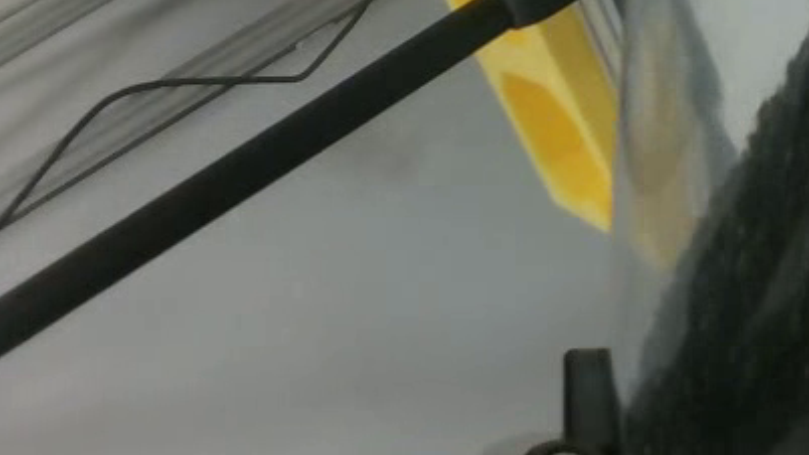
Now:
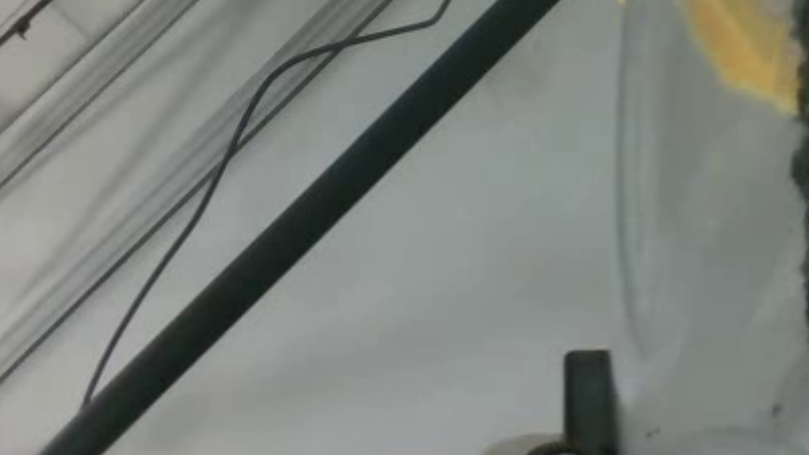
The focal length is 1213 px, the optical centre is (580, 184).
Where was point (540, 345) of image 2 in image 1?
[349, 440]
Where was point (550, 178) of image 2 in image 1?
[396, 268]
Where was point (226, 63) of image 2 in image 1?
[84, 92]
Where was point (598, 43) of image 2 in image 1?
[472, 142]
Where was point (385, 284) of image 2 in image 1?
[199, 349]
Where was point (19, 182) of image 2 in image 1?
out of view
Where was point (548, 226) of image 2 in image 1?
[384, 317]
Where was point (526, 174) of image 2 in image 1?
[372, 260]
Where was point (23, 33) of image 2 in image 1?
out of view
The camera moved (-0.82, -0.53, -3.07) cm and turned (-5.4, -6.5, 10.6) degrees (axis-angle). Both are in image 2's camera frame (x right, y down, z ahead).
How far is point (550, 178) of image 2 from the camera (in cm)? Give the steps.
Match in image 1: (396, 268)
Lens distortion: small
Corrected for the turn = (396, 268) rotated by (5.4, 6.5, -10.6) degrees = (542, 173)
Disparity in x = 542 - 550 = -8 px, too small to triangulate
Depth ≈ 144.4 cm
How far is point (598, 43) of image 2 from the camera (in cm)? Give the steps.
Match in image 1: (472, 142)
Lens distortion: small
Corrected for the turn = (472, 142) rotated by (5.4, 6.5, -10.6) degrees = (592, 36)
Disparity in y = 36 - 43 = -7 px, too small to triangulate
Depth ≈ 161.9 cm
